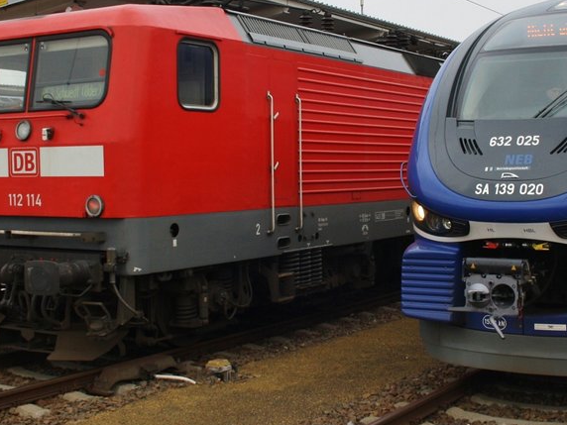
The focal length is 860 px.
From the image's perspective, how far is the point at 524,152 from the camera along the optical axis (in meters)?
6.08

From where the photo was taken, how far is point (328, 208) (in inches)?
383

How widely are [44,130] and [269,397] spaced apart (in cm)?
302

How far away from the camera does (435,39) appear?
567 inches

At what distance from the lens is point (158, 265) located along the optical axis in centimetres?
736

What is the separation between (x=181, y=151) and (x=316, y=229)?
7.90 ft

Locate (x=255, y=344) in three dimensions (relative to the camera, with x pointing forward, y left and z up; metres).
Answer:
(9.05, 0.29, -1.37)

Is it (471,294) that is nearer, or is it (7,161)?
(471,294)

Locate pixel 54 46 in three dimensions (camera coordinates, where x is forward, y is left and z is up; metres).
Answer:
(7.75, 2.06, 1.50)

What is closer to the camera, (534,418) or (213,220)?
(534,418)

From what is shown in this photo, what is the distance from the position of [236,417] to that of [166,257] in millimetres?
1625

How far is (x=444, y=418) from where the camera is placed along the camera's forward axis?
623cm

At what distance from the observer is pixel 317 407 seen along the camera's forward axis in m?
6.73

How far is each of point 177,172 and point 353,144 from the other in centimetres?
325

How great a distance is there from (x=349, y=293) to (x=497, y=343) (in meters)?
6.17

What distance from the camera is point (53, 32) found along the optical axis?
7699 mm

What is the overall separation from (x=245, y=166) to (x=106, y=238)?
1.69 metres

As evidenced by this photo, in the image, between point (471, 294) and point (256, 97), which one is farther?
point (256, 97)

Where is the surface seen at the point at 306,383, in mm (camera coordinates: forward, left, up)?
(7429, -203, -1461)

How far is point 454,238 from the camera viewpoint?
6.21 m

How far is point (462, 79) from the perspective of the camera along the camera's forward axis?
6.85 meters
